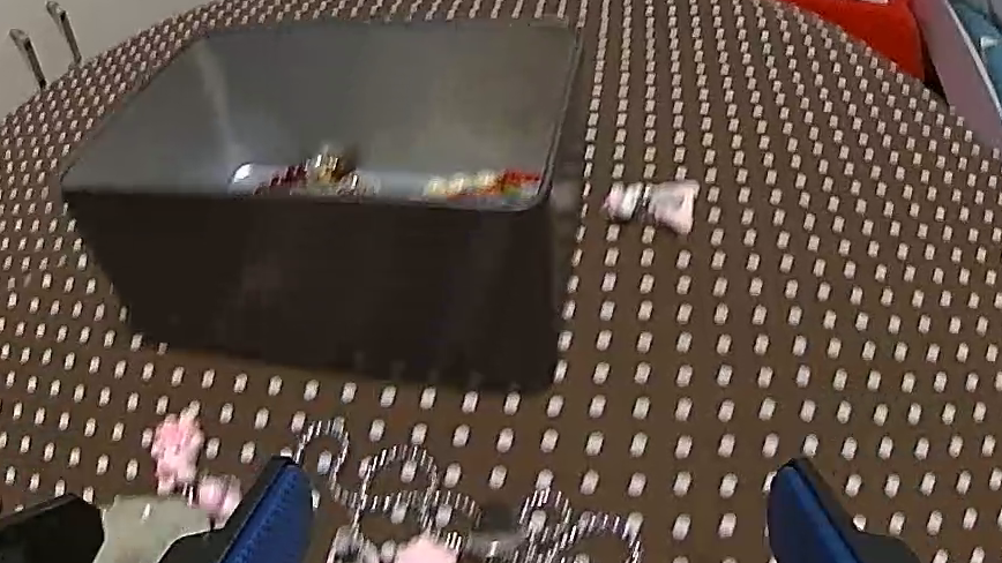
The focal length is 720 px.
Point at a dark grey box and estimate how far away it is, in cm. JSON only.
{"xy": [354, 269], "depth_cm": 16.9}
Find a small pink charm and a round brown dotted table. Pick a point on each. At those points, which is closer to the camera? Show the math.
Small pink charm: pixel (659, 200), depth ≈ 24.4 cm
Round brown dotted table: pixel (827, 338), depth ≈ 20.7 cm
Comparison: 20.7 < 24.4
Closer to the camera: round brown dotted table
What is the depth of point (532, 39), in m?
0.22
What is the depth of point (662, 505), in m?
0.17
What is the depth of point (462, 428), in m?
0.19
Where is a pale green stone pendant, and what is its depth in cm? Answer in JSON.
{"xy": [131, 545], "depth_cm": 15.3}
